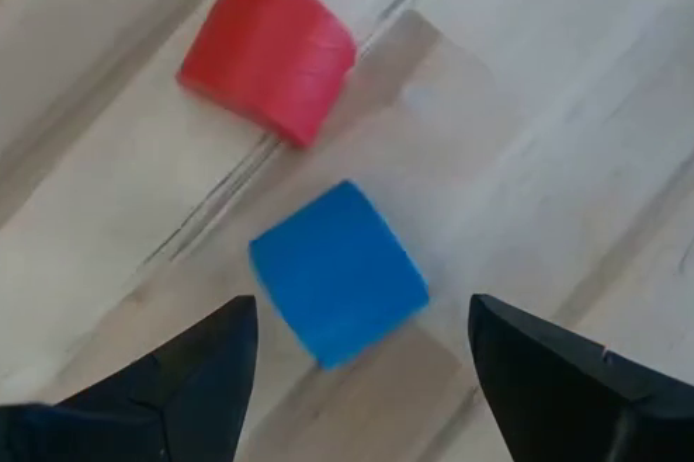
Along the gripper's forward direction, how far do the fingertips have left to the red block located at (x=270, y=58)?
Only counting the approach direction, the red block located at (x=270, y=58) is forward of the fingertip plane by 20 millimeters.
For alignment with the red block located at (x=270, y=58), how much vertical motion in the tool frame does the gripper need?
In the wrist camera image, the vertical offset of the red block located at (x=270, y=58) from the gripper's pointing line is 57 millimeters up.
What's the z-distance of the blue block located at (x=336, y=270) from the camera?
In camera coordinates, the blue block located at (x=336, y=270) has a depth of 105 millimeters.
what's the side-to-side gap from the fingers to the red block located at (x=270, y=58)
The lateral offset of the red block located at (x=270, y=58) from the gripper fingertips is 23 millimeters left.
How far is the blue block located at (x=336, y=270) displaced sideways from the gripper fingers?
The horizontal offset in the image from the tool tip to the blue block located at (x=336, y=270) is 8 millimeters left.
